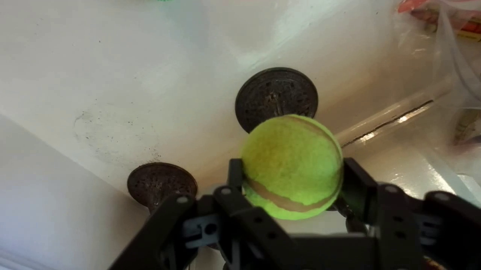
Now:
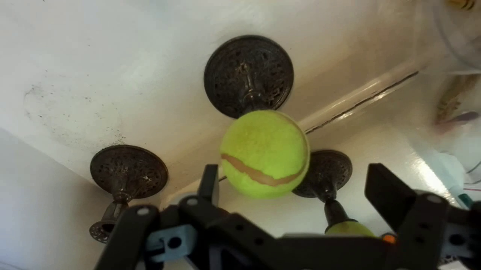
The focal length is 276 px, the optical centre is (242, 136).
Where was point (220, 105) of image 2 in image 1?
[248, 128]
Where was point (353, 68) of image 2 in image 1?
[374, 95]
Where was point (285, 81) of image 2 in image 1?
[310, 107]
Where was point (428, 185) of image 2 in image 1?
hidden
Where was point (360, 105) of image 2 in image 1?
[380, 128]
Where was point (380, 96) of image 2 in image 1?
[400, 120]
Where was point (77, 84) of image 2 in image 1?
[122, 110]
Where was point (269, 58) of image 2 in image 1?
[296, 87]
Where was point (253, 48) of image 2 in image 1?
[281, 79]
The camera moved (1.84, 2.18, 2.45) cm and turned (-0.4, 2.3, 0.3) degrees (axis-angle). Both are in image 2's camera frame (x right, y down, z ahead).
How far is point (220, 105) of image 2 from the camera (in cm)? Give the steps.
Same point in image 1: (248, 128)
Lens distortion: small
With the camera's turn undone = (248, 128) rotated by (0.4, -2.3, -0.3) degrees = (237, 126)
Shift in y = 126 − 105 = 21 px
Pixels from centre = 126 − 136 = -10 px
Depth = (focal length × move down − pixels from centre × move ahead) / shift = (276 × 2.18 − (-10) × 2.45) / 21 = (601.68 − (-24.5)) / 21 = 626.18 / 21 = 29.8 cm
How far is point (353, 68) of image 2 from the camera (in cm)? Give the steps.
Same point in image 1: (374, 95)
Lens distortion: small
With the camera's turn undone = (374, 95) rotated by (0.4, -2.3, -0.3) degrees = (361, 93)
Shift in y = 93 − 68 = 25 px
Pixels from centre = 93 − 136 = -43 px
Depth = (focal length × move down − pixels from centre × move ahead) / shift = (276 × 2.18 − (-43) × 2.45) / 25 = (601.68 − (-105.35)) / 25 = 707.03 / 25 = 28.3 cm
